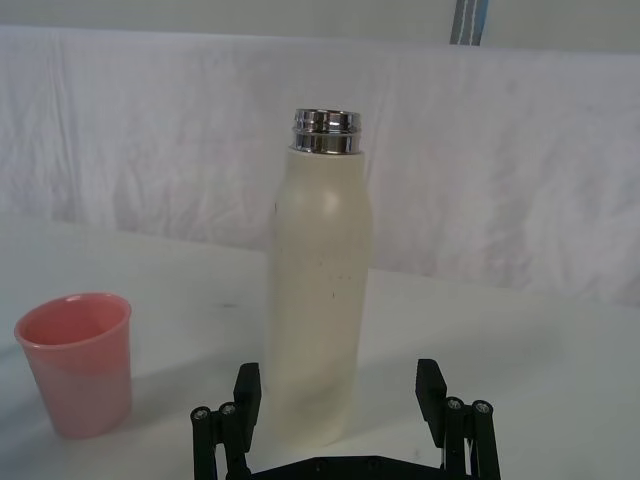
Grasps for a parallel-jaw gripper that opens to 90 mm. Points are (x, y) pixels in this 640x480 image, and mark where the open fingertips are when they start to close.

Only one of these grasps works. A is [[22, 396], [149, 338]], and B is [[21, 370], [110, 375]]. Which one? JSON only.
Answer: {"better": "A", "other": "finger_hits_object"}

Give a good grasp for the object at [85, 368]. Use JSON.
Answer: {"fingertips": [[2, 373], [150, 334]]}

